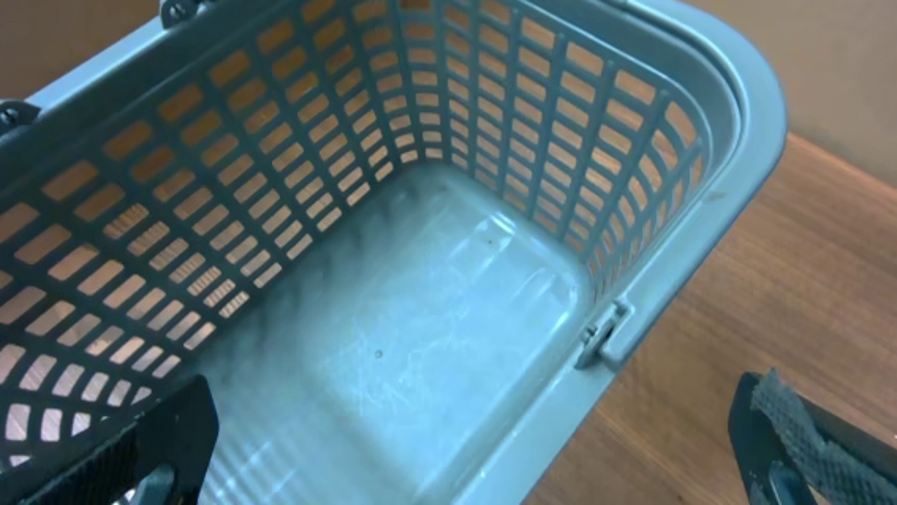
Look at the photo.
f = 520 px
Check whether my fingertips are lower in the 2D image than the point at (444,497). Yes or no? no
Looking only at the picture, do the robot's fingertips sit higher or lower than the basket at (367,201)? lower
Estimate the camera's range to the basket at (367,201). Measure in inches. 19.6 inches
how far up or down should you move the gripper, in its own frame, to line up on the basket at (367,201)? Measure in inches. down: 5.1 inches
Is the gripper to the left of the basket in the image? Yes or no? no
